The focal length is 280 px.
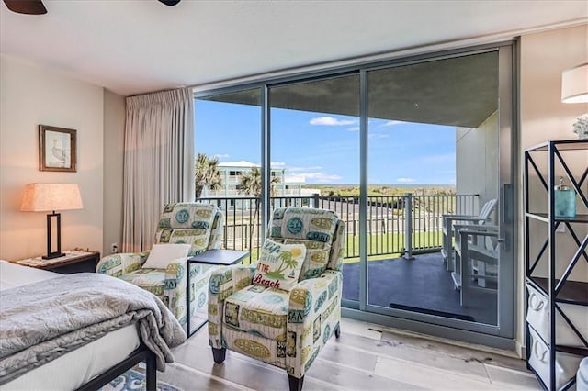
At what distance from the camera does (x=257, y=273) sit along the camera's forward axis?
2205mm

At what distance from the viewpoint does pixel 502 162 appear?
2266 mm

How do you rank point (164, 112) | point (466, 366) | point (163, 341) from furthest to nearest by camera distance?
point (164, 112) → point (466, 366) → point (163, 341)

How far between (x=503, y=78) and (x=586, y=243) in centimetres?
138

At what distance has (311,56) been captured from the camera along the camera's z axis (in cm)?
260

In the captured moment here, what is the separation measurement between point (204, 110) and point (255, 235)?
1.72 meters

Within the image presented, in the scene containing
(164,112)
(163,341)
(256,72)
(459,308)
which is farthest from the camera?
(164,112)

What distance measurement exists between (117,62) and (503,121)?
140 inches

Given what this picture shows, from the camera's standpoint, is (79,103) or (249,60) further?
(79,103)

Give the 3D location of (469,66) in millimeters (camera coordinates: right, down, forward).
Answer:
(1515, -1112, 2410)

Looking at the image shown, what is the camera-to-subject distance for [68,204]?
2887 mm

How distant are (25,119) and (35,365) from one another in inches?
115

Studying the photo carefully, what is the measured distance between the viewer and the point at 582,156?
199cm

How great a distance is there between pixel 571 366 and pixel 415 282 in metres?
1.17

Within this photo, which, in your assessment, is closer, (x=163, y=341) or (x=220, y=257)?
(x=163, y=341)

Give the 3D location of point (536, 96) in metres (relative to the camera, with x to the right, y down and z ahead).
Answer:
(1.82, -0.74, 2.11)

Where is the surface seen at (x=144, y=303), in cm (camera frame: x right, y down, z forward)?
(-74, 54, 139)

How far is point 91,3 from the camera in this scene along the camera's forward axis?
6.13 feet

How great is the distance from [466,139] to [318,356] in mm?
2190

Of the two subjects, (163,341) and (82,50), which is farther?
(82,50)

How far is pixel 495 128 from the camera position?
2.33 m

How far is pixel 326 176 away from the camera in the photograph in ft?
9.96

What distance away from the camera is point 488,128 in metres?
2.37
